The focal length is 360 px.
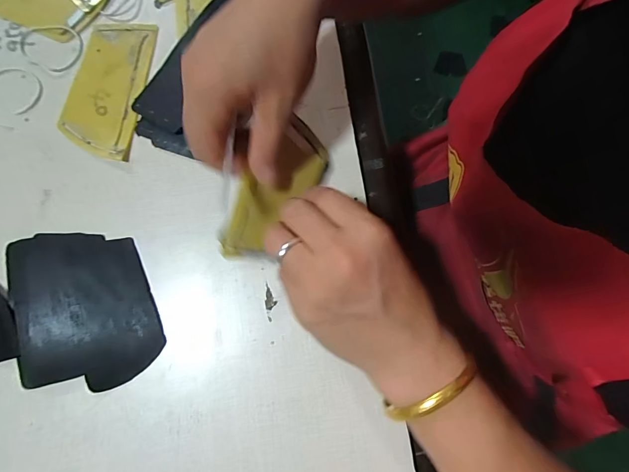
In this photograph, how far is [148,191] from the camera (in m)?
0.296

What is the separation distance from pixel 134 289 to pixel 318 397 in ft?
0.533

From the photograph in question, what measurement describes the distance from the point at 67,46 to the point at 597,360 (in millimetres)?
439

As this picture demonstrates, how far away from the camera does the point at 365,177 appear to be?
29.8 cm

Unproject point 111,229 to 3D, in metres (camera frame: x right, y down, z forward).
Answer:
(-0.163, -0.005, 0.290)

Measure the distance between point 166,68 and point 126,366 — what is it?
244mm

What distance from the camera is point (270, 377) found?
0.879ft

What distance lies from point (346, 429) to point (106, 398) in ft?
0.580

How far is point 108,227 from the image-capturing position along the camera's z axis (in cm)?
29.0

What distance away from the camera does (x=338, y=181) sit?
292mm

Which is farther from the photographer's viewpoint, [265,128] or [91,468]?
[91,468]

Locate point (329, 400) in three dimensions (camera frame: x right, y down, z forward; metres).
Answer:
(0.011, 0.119, 0.262)

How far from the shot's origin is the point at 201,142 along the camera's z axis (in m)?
0.230

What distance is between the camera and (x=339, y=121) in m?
0.302

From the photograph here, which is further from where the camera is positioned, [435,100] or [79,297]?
[435,100]

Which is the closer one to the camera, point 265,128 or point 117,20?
point 265,128

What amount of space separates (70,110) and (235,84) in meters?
0.192

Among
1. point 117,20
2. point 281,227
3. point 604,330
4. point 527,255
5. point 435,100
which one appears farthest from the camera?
point 435,100

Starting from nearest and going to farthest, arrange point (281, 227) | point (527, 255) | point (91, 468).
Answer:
1. point (527, 255)
2. point (281, 227)
3. point (91, 468)

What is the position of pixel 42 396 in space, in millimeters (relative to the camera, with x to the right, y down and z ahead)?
(-200, 117, 265)

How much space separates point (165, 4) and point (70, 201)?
192 millimetres

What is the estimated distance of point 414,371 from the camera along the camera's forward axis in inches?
8.14

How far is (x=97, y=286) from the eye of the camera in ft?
0.911
